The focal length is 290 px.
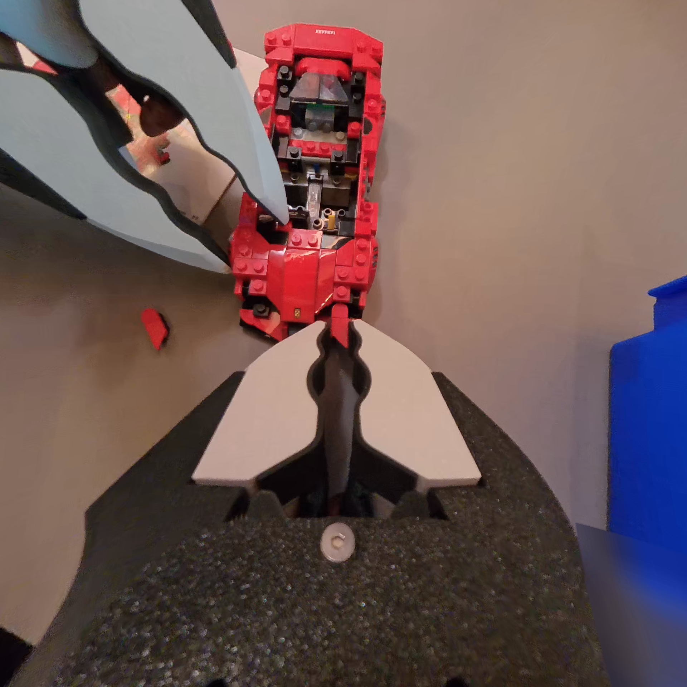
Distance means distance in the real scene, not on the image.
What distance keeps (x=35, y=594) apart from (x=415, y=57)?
36.5 cm

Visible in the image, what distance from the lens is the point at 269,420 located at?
77mm

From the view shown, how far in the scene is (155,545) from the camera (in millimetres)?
53

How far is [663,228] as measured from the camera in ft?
0.573

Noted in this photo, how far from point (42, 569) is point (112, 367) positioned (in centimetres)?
9.2

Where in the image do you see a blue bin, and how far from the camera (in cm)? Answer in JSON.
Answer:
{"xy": [651, 409], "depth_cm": 12.7}

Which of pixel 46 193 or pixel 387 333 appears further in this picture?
pixel 387 333

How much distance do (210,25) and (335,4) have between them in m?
0.185

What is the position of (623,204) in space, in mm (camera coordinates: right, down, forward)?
(173, -85, 177)

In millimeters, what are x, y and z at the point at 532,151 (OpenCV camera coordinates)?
(121, -122, 184)

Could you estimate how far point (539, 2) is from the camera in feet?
0.691

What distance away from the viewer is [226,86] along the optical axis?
0.326ft

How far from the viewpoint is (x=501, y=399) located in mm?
151

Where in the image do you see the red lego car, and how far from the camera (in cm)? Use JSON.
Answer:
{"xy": [316, 208], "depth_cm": 15.8}

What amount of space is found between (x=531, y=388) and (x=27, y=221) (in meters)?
0.294

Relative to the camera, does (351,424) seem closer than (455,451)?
No

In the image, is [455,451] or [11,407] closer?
[455,451]

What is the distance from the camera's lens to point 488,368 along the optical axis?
15.5cm

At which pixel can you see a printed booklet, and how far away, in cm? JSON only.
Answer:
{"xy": [193, 186], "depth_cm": 17.1}

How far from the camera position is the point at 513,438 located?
0.484 ft

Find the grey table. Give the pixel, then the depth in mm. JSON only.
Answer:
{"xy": [520, 186], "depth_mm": 178}
